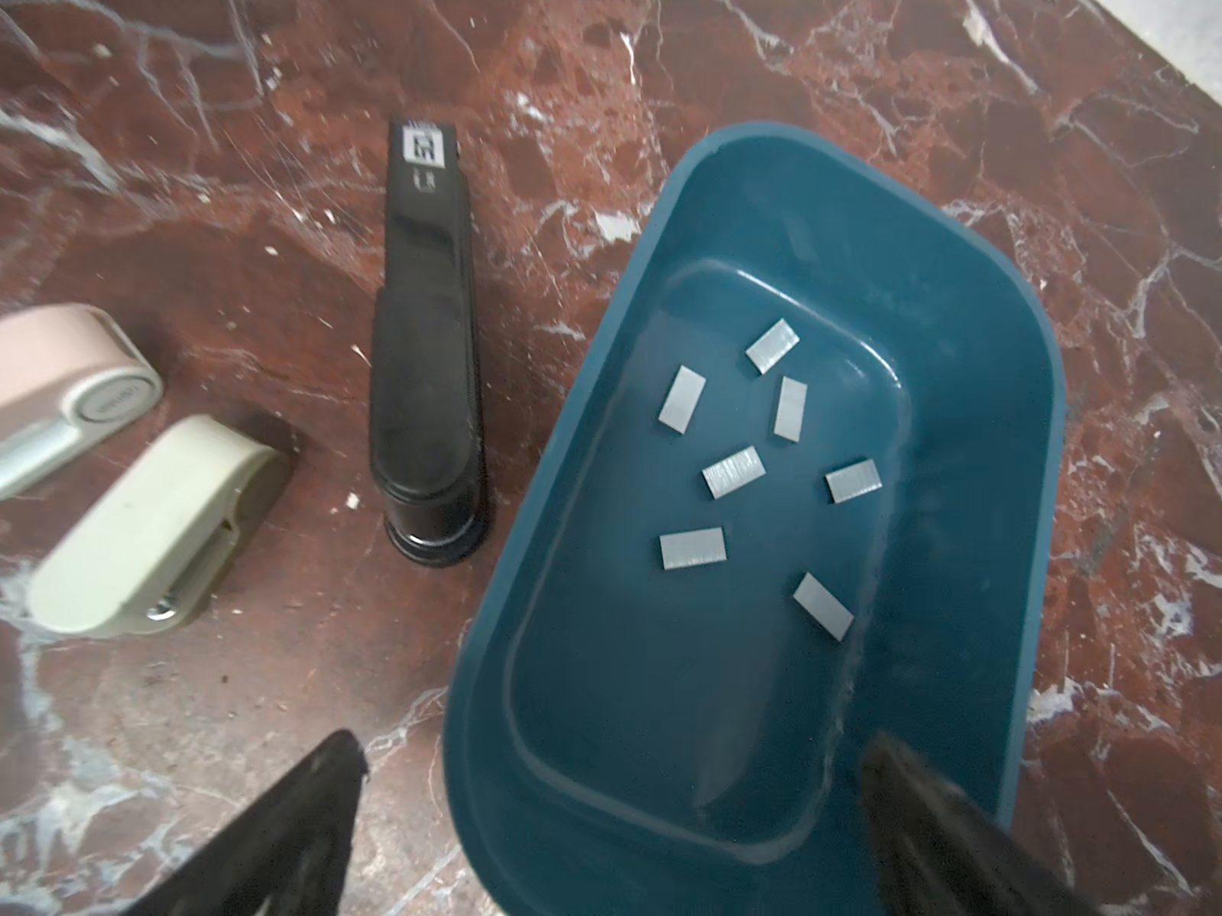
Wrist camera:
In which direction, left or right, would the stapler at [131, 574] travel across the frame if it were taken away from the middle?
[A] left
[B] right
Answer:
A
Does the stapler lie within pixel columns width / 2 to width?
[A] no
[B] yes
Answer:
A
